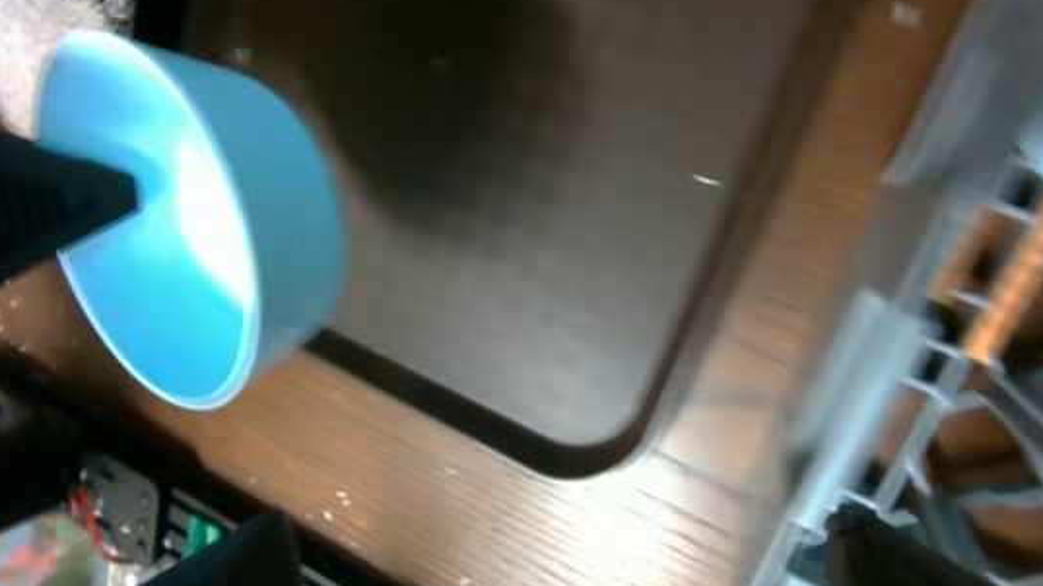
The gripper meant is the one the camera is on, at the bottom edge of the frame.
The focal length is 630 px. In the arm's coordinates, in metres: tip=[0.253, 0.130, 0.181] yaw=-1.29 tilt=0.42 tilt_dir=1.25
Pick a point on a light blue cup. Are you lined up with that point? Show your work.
Light blue cup: pixel (206, 280)
Where the gripper would land: (702, 337)
Gap right in the image ≈ -0.191 m
Gap up in the image ≈ 0.023 m
Image right, in the arm's axes = (cos(yaw), sin(yaw)) = (cos(-1.29), sin(-1.29)) = (0.277, -0.961)
Image up, in the arm's axes = (-sin(yaw), cos(yaw)) = (0.961, 0.277)
Move = gap right × image right + gap up × image up = -0.191 × (0.277, -0.961) + 0.023 × (0.961, 0.277) = (-0.031, 0.190) m
Target = tip + move = (0.253, 0.130) + (-0.031, 0.190) = (0.222, 0.320) m
Length of the move = √((-0.031)² + 0.190²) = 0.193 m
Lined up (within 0.02 m)? 0.193 ≥ 0.02, so no
